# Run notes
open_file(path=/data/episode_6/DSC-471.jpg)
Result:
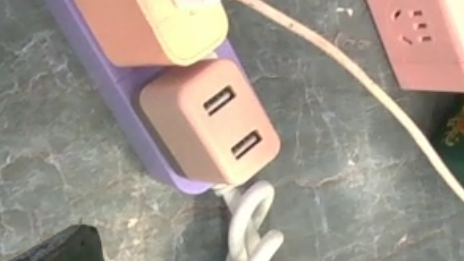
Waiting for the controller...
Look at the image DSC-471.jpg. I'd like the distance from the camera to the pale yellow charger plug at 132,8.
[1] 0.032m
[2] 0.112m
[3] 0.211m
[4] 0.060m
3
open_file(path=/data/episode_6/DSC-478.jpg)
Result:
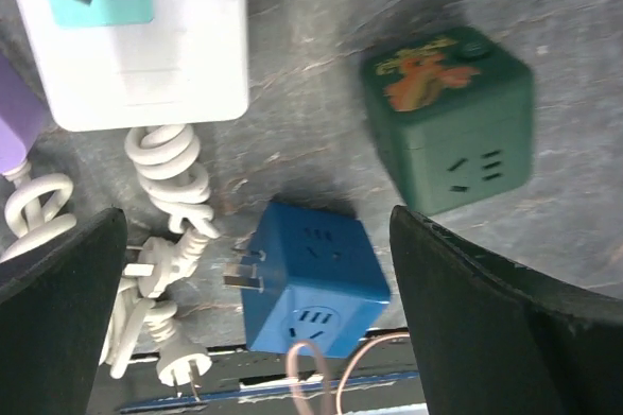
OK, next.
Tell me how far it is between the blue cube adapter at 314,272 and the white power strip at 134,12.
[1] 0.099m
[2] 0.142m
2
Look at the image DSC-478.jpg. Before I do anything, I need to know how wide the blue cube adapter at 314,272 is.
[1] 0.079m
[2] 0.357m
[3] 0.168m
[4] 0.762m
1
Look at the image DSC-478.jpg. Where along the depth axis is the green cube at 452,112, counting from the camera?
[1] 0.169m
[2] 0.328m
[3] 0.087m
1
